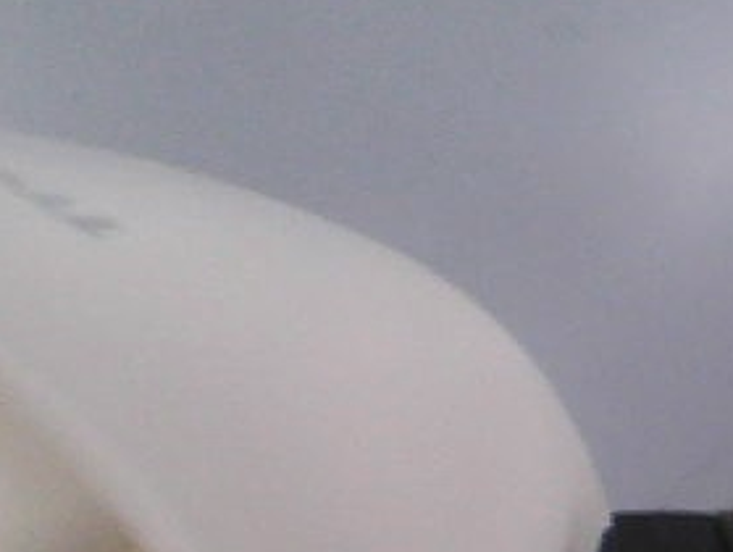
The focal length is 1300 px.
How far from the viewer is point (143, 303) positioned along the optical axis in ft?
0.328

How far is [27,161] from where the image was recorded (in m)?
0.119

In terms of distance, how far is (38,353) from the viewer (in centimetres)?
8.5

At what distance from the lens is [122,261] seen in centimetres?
10.4

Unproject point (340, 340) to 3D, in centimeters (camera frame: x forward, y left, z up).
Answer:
(11.4, 0.2, -0.6)

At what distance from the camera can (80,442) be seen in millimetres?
83

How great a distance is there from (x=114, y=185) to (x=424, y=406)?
3.4 cm

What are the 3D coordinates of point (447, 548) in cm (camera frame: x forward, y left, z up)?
(10.2, -0.6, -2.1)

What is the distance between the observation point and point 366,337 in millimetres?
117

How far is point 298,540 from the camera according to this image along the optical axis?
0.090 metres

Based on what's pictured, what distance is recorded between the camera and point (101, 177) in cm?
12.2

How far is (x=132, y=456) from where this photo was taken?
0.273 feet

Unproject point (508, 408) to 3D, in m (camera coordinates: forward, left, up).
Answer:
(0.131, -0.014, -0.013)

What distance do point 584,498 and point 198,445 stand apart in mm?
54
